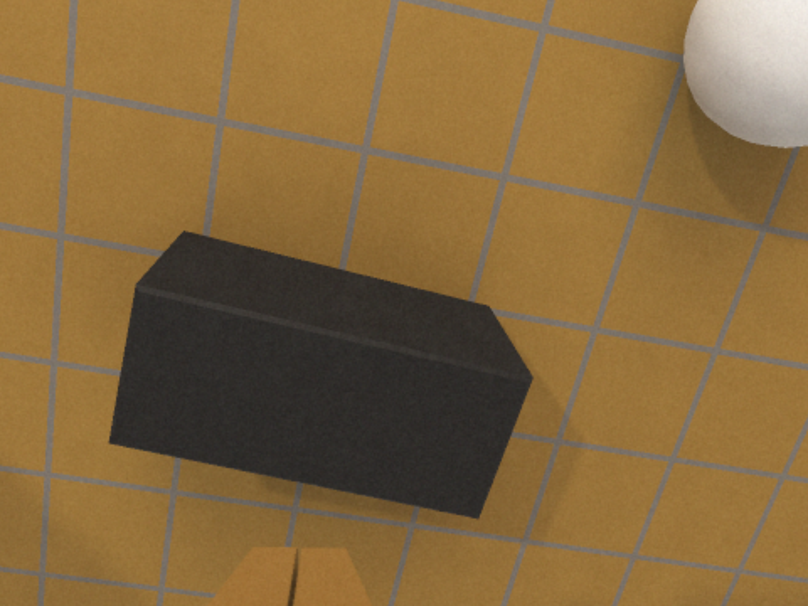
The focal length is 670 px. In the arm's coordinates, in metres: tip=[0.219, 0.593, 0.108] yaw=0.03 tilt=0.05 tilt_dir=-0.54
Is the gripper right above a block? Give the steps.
Block: at (317, 376)
Where the gripper would land: (317, 333)
Gap right in the image ≈ 0.000 m
Gap up in the image ≈ -0.015 m
Image right, in the arm's axes = (cos(yaw), sin(yaw)) = (cos(0.03), sin(0.03)) = (1.000, 0.030)
Image up, in the arm's axes = (-sin(yaw), cos(yaw)) = (-0.030, 1.000)
Move = gap right × image right + gap up × image up = 0.000 × (1.000, 0.030) + (-0.015) × (-0.030, 1.000) = (0.000, -0.015) m
Goal = tip + move = (0.219, 0.593) + (0.000, -0.015) = (0.219, 0.578) m
Distance to move = √(0.000² + (-0.015)²) = 0.015 m
Lined up (within 0.02 m)? 0.015 < 0.02, so yes
